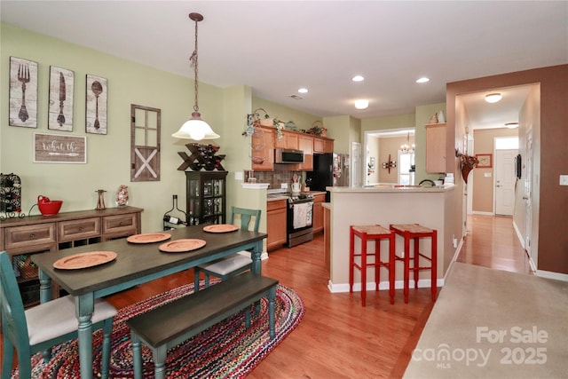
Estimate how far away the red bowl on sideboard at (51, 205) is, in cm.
277.3
